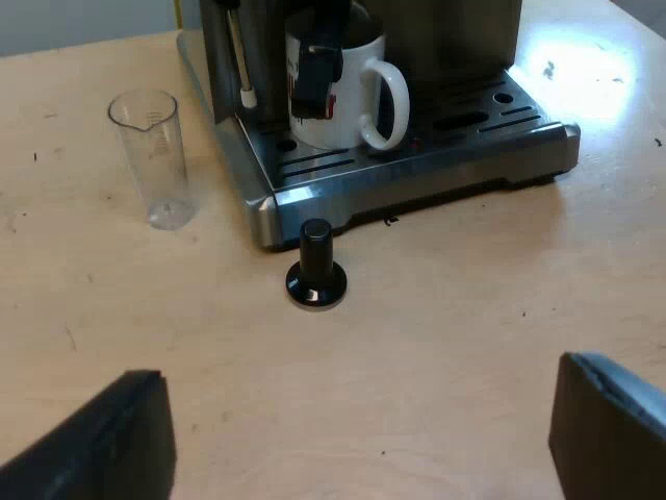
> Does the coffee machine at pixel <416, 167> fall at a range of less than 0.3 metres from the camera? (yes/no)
no
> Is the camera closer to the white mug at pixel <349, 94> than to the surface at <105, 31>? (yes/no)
yes
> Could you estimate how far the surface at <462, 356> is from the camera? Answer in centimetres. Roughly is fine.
48 centimetres
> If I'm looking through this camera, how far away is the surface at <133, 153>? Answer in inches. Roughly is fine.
19 inches
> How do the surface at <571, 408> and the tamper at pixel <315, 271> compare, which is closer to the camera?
the surface at <571, 408>
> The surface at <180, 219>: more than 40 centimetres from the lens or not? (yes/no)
yes
